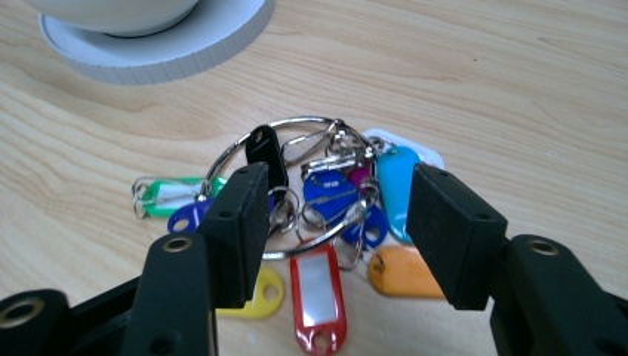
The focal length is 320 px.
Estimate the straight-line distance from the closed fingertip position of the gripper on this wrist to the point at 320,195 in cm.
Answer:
4.4

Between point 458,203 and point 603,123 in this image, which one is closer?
point 458,203

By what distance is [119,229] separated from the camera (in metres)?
0.161

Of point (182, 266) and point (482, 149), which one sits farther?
point (482, 149)

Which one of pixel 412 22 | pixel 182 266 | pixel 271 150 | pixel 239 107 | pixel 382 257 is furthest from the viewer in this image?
pixel 412 22

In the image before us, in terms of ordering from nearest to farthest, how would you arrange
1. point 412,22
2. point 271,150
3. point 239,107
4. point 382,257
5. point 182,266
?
point 182,266, point 382,257, point 271,150, point 239,107, point 412,22

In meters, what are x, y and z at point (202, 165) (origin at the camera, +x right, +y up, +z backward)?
(-0.061, 0.007, -0.177)

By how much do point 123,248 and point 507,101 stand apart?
0.226 meters

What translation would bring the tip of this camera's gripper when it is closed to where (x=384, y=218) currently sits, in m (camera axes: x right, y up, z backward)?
(0.025, -0.013, -0.039)

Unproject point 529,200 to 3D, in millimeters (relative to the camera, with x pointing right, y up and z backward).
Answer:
(109, -12, -161)

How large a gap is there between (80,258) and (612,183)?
0.268m

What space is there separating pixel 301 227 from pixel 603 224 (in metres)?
0.145

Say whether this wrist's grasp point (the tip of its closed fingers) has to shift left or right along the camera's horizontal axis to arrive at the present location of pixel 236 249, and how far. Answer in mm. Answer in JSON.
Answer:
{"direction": "left", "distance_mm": 26}

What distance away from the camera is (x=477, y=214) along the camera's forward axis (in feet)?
0.236

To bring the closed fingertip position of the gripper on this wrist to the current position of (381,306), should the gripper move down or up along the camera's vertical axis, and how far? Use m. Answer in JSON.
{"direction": "down", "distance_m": 0.049}

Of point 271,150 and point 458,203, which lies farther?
point 271,150

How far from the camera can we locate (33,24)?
0.246m

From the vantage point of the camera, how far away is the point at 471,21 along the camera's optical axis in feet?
0.753

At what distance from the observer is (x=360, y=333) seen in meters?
0.134

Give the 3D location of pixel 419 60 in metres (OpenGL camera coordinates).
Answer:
(0.070, 0.078, -0.212)

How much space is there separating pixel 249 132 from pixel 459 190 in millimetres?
128

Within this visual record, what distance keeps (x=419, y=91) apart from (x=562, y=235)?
0.107 meters

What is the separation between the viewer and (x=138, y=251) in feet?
0.508

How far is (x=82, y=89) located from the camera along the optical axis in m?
0.209

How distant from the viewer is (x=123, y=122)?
0.194 meters

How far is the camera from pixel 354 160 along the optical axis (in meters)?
0.157

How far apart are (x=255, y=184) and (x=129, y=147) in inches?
5.27
